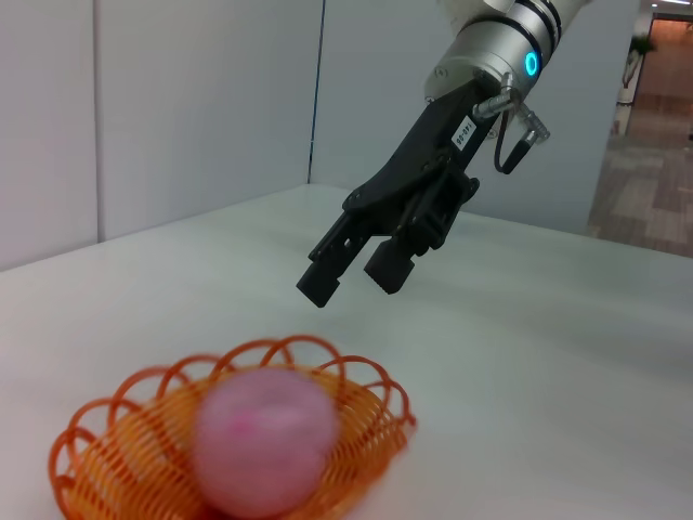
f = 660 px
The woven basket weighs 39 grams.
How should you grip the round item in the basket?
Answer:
Gently, without squeezing hard
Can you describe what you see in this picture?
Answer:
A robot arm with a black gripper reaches over a white surface, with an orange woven basket holding a round pink object in the foreground.
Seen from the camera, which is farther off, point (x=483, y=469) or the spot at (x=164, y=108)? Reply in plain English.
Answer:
Between point (x=483, y=469) and the spot at (x=164, y=108), the one lying at greater depth is the spot at (x=164, y=108).
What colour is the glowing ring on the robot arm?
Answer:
Light blue
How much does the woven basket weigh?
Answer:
39 grams
